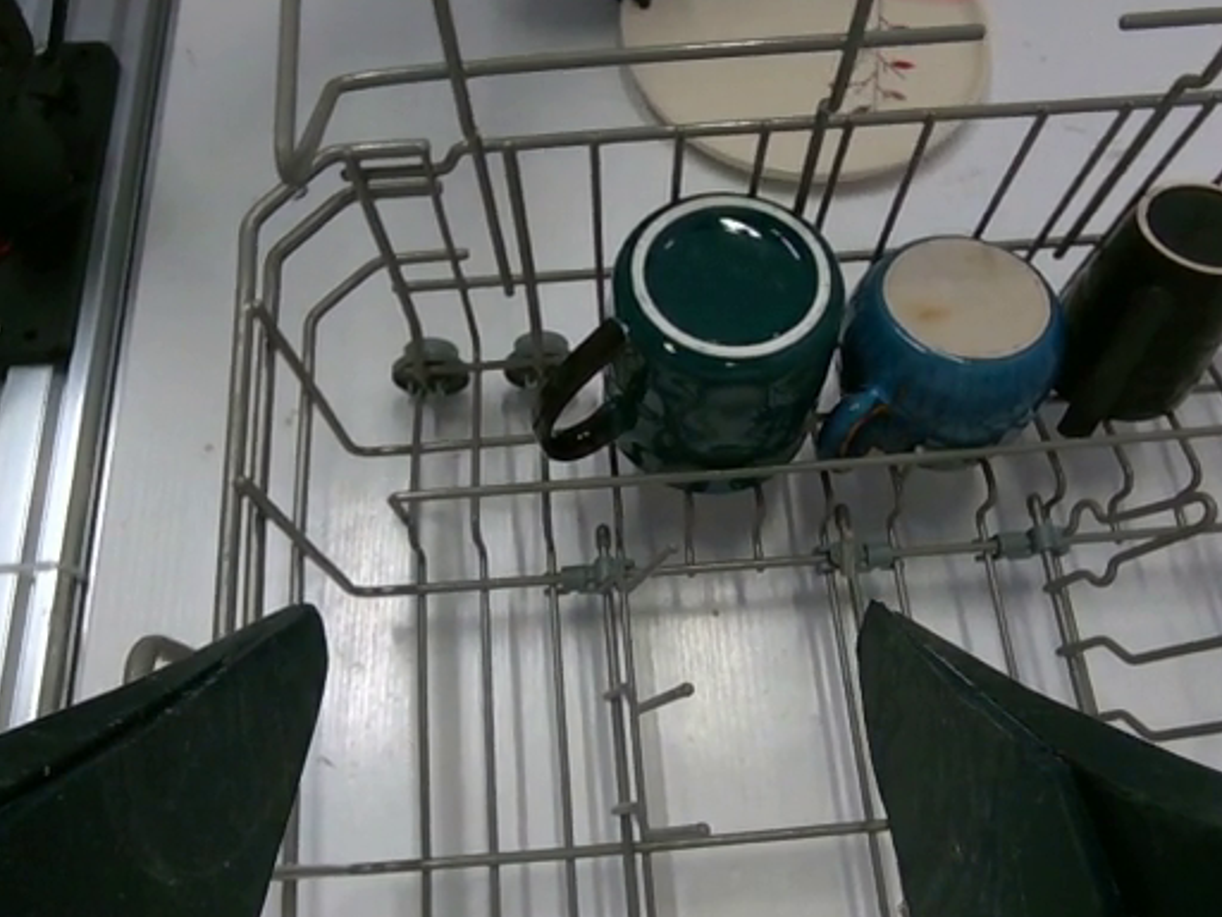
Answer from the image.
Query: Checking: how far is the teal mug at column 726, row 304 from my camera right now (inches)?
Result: 12.8 in.
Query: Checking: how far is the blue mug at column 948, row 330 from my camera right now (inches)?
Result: 13.7 in.
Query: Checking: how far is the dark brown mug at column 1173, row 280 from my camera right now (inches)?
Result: 13.6 in.
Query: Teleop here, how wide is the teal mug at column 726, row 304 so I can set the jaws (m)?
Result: 0.081 m.
